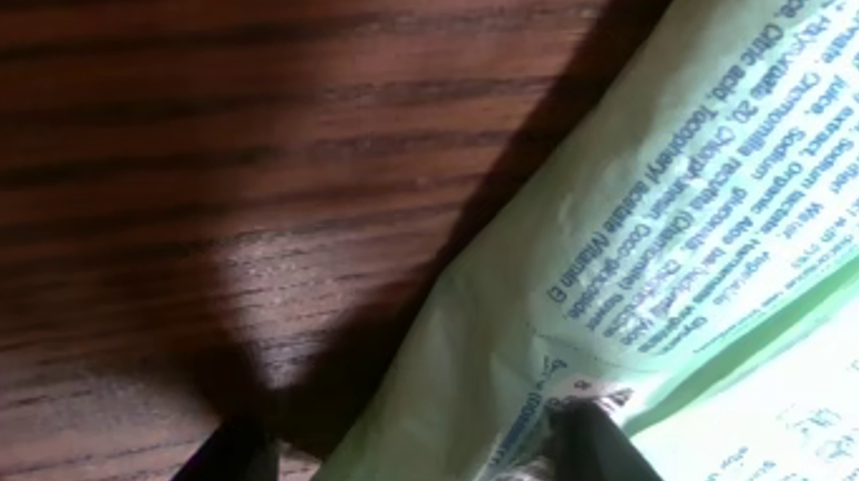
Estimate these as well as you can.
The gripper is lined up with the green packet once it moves 1.8 inches to the right and 1.1 inches up.
